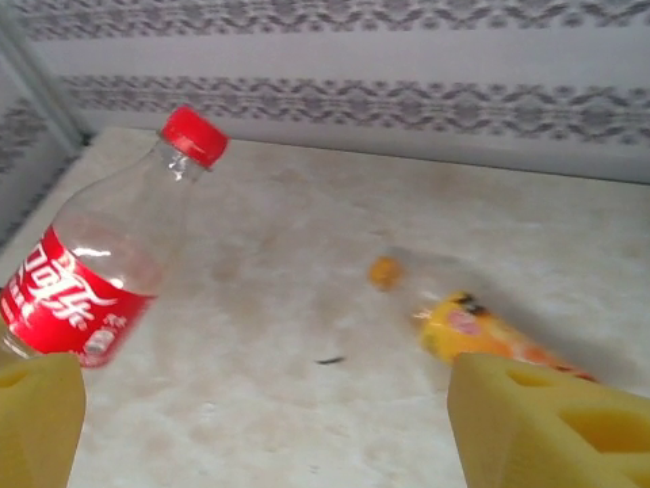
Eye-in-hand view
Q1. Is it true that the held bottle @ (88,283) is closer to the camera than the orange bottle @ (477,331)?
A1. Yes.

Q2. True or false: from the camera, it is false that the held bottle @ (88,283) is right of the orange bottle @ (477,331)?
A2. True.

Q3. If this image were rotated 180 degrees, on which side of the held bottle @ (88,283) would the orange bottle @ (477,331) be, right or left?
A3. Left.

